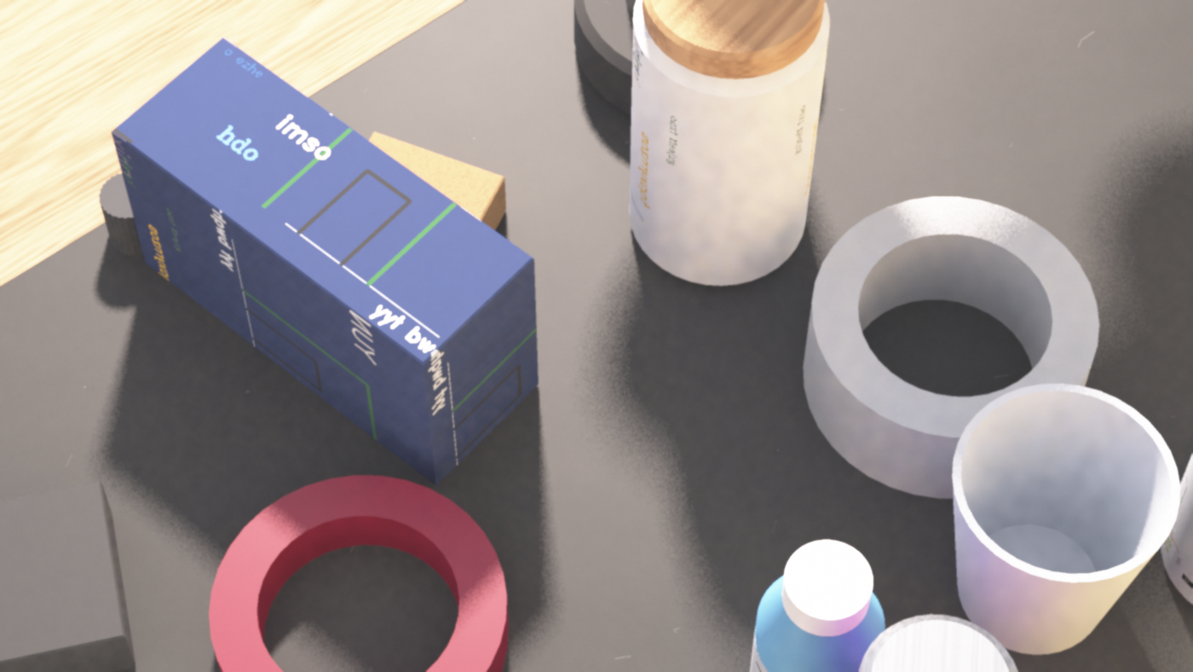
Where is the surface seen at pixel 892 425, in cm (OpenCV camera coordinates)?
(11.3, 3.4, 97.5)

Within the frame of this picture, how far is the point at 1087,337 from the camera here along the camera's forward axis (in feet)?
3.256

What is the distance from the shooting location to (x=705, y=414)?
1.029 metres

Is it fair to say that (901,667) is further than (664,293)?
No

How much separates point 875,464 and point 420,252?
199mm

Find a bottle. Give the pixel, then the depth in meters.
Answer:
[818, 613], 0.858 meters

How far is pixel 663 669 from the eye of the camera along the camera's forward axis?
0.969 meters

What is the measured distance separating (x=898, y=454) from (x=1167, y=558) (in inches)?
4.34

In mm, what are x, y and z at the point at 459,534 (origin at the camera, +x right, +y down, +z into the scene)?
(-52, 76, 973)

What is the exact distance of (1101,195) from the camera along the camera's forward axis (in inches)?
42.81

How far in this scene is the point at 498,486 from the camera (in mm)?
1011

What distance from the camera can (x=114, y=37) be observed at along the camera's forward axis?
74.94 inches

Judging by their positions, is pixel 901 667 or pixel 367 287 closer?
pixel 901 667

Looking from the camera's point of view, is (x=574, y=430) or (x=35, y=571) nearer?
(x=35, y=571)

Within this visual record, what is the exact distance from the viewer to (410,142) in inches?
43.37

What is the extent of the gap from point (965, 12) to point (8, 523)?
47.6cm

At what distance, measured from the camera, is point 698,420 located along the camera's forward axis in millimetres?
1028

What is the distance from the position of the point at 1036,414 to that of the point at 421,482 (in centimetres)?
24.4
